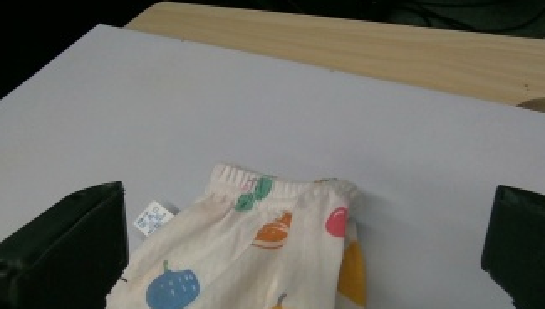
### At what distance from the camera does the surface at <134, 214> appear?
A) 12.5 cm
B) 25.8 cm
B

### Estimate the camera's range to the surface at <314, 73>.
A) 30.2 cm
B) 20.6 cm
A

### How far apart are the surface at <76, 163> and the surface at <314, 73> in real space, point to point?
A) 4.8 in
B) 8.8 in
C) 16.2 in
B

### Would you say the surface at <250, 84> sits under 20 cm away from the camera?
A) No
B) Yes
A

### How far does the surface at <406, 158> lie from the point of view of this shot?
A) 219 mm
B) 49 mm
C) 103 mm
A

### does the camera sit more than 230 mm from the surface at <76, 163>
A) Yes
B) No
A

